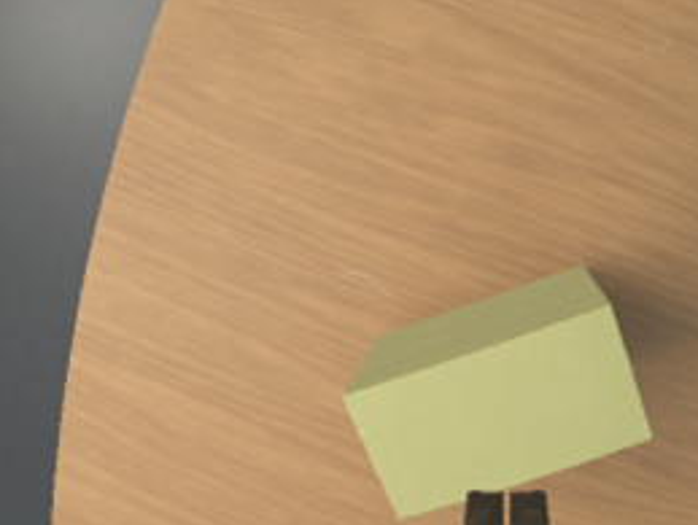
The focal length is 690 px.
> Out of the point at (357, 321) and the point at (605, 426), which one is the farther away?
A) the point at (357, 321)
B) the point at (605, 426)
A
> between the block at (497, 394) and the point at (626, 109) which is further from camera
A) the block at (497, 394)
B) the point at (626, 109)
B
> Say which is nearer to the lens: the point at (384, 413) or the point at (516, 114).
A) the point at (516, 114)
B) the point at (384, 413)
B
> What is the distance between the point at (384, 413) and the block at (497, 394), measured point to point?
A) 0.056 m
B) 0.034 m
B
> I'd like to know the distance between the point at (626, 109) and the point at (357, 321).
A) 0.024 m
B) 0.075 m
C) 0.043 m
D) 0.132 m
D
